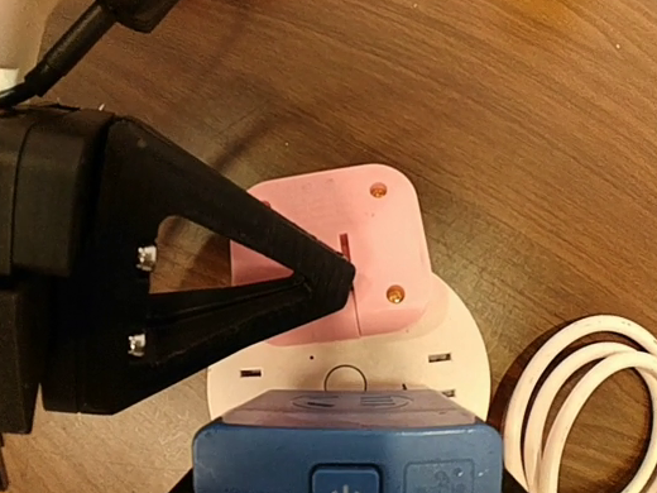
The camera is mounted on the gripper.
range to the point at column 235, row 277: 15.3 cm
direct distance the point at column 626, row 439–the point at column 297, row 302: 17.1 cm
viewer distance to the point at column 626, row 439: 15.6 cm
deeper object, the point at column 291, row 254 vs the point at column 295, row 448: the point at column 291, row 254
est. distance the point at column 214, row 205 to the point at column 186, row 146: 12.2 cm
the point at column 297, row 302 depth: 12.5 cm
